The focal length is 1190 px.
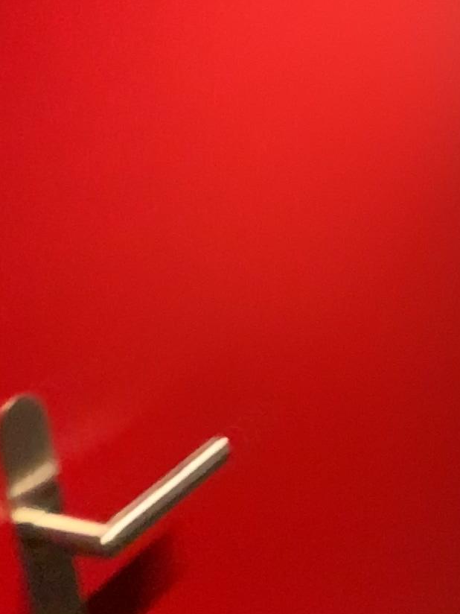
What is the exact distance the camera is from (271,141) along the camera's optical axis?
3.00ft

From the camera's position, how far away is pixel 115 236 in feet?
2.50

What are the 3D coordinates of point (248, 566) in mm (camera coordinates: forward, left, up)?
(920, -15, -199)

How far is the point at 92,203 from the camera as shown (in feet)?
2.44

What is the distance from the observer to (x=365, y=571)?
3.59ft

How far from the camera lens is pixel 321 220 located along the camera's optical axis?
99 centimetres

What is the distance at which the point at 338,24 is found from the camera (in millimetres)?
992

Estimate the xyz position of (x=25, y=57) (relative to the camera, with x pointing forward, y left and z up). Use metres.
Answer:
(0.69, 0.12, 0.14)

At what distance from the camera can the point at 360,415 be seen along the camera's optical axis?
107cm

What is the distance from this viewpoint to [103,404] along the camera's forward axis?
76 centimetres

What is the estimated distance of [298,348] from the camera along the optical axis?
971 millimetres

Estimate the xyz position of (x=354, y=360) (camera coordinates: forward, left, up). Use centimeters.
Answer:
(105, -11, -5)
